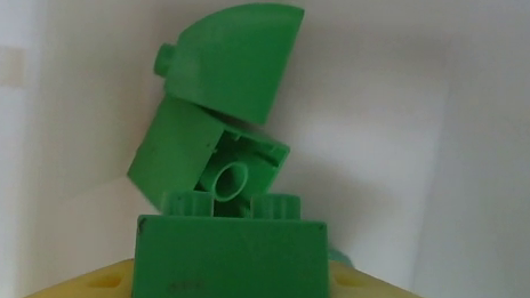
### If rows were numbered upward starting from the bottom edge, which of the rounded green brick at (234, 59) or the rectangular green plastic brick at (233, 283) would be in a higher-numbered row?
The rounded green brick.

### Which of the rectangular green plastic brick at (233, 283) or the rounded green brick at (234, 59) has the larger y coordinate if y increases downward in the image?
The rectangular green plastic brick.

